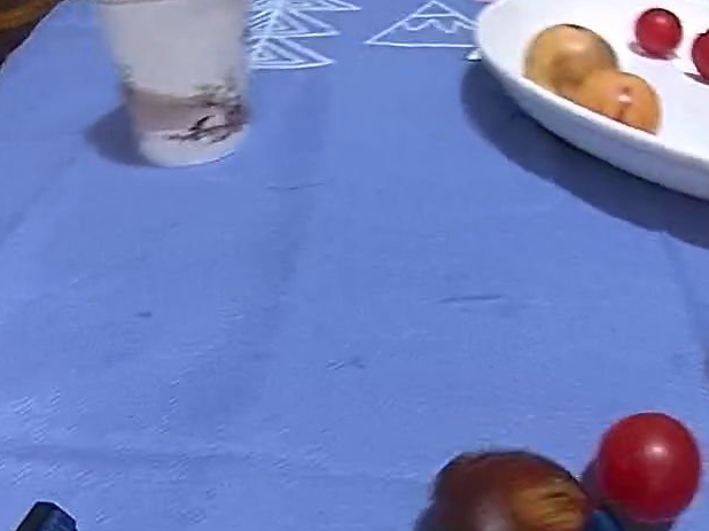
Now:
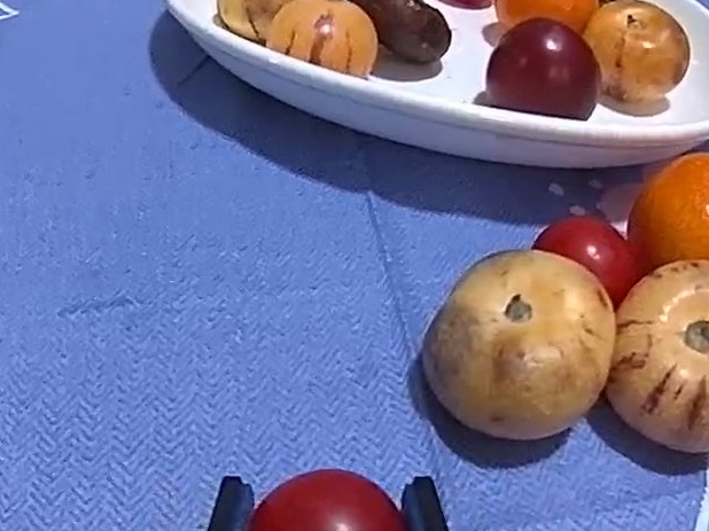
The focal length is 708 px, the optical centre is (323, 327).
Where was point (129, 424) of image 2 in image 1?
[509, 383]
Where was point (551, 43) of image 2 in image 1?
out of view
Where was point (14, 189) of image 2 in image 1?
[376, 206]
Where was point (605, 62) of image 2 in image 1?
out of view
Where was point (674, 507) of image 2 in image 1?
out of view
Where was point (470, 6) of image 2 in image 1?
out of view
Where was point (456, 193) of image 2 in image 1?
out of view
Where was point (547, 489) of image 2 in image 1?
out of view
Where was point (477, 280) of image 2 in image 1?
out of view
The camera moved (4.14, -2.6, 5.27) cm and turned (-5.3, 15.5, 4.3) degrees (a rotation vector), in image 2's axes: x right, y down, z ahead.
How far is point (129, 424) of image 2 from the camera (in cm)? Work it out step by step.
In image 1: (509, 383)
Lens distortion: too large to triangulate
Depth by eye ≈ 15.0 cm
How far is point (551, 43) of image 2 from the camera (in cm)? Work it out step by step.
In image 1: out of view, so can't triangulate
Depth by eye ≈ 20.8 cm
